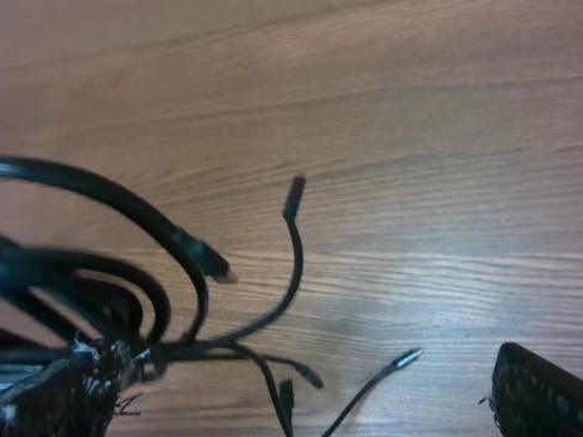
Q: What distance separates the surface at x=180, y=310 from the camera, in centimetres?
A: roughly 48.3 cm
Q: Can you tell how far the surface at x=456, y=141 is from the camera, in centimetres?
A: roughly 44.0 cm
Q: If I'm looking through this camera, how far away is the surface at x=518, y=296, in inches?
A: roughly 14.2 in
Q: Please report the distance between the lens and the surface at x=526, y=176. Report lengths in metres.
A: roughly 0.399 m
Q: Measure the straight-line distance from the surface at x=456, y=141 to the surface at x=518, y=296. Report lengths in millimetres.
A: roughly 182 mm
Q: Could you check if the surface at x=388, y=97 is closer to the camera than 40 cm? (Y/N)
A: N
